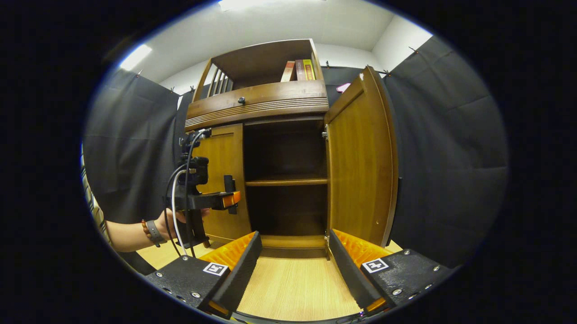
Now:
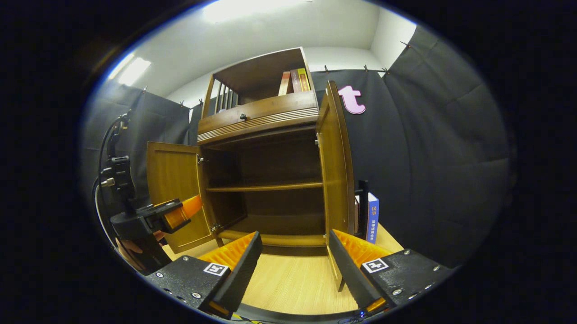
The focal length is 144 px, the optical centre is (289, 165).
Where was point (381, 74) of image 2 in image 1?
[382, 76]
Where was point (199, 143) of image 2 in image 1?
[187, 129]
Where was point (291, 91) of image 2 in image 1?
[295, 79]
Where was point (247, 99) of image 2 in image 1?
[242, 86]
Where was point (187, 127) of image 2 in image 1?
[174, 114]
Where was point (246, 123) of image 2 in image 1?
[244, 108]
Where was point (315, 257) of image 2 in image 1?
[314, 259]
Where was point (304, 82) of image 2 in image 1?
[309, 73]
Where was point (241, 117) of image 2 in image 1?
[240, 101]
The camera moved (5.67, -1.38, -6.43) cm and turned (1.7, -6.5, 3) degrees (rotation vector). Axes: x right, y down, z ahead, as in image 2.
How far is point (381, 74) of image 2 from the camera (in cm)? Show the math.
Match in image 1: (382, 76)
Lens distortion: too large to triangulate
Depth by eye ≈ 88.4 cm
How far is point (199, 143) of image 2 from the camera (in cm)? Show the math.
Match in image 1: (187, 129)
Lens distortion: too large to triangulate
Depth by eye ≈ 59.3 cm
